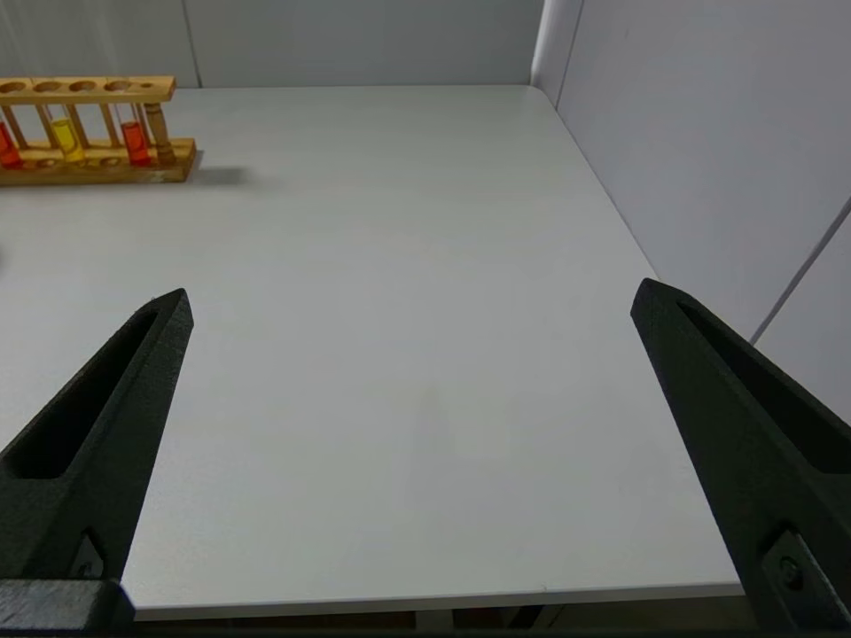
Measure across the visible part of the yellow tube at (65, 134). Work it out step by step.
Actual span: about 4.0 cm
Edge pixels: (59, 118), (76, 161)
Span in pixels = sqrt((76 - 59)^2 + (161 - 118)^2) = 46 px
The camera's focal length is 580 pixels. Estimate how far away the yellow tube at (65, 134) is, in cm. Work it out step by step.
Distance = focal length * actual span / span in pixels = 580 * 4.0 / 46 = 50.4 cm
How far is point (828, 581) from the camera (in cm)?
7.1
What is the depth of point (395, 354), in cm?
39.0
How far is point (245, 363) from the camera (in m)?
0.38
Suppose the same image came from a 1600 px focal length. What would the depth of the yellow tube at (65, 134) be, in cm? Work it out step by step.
Distance = focal length * actual span / span in pixels = 1600 * 4.0 / 46 = 139.1 cm
